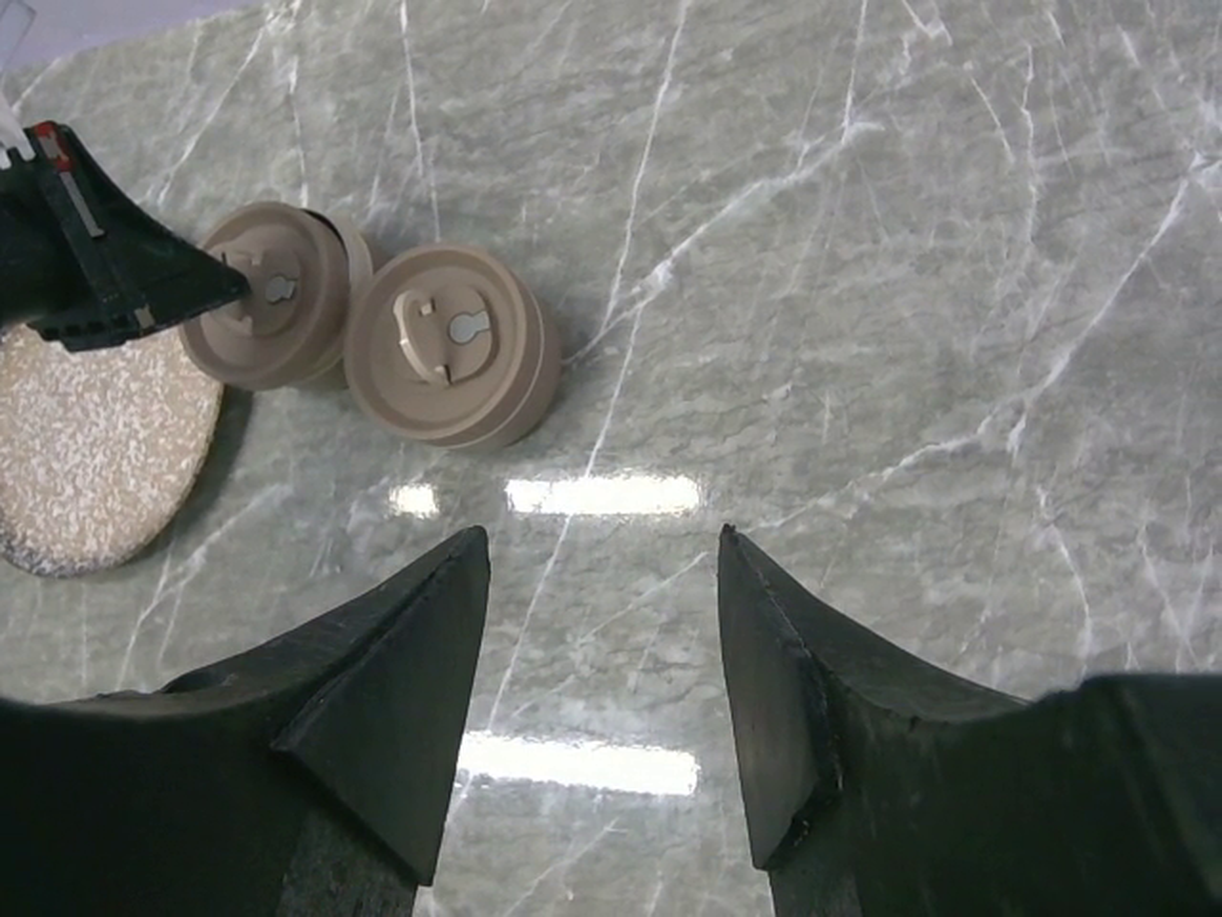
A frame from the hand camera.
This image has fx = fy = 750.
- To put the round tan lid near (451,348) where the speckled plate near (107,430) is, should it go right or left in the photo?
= left
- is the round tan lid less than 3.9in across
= no
